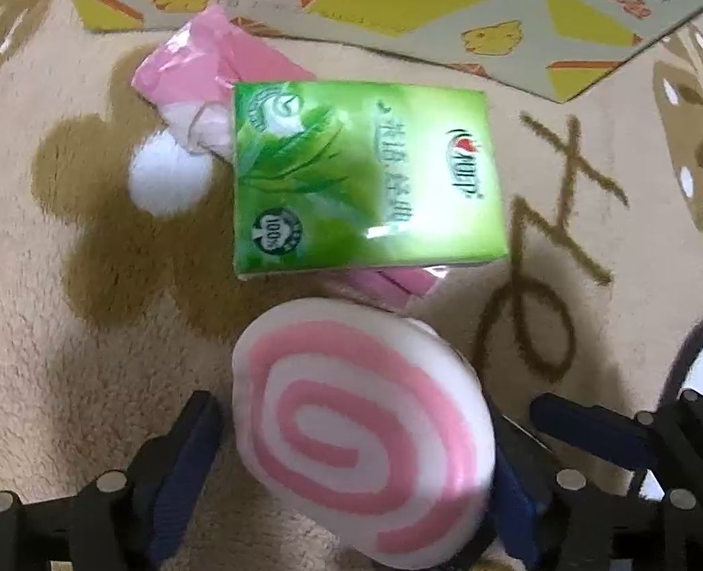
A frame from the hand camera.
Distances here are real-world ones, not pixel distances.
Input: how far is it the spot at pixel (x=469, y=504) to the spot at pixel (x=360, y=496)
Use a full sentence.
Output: A string stretched from the spot at pixel (x=469, y=504) to the spot at pixel (x=360, y=496) would measure 25 mm.
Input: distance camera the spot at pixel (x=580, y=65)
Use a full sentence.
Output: The depth of the spot at pixel (x=580, y=65) is 154 mm.
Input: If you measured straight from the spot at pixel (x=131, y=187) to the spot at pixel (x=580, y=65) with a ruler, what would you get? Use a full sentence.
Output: A straight line from the spot at pixel (x=131, y=187) to the spot at pixel (x=580, y=65) would be 201 mm long.
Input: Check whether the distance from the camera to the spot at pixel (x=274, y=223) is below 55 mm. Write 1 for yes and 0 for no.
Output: 0
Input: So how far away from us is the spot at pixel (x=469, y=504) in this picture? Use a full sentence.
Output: The spot at pixel (x=469, y=504) lies at roughly 82 mm from the camera.
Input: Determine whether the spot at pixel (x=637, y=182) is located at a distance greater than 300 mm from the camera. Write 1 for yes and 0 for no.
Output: 0
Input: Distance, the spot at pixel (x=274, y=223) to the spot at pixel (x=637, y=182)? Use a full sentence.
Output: The Euclidean distance from the spot at pixel (x=274, y=223) to the spot at pixel (x=637, y=182) measures 217 mm.
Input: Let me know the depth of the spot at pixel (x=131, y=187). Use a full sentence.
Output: Along the camera's viewing axis, the spot at pixel (x=131, y=187) is 133 mm out.
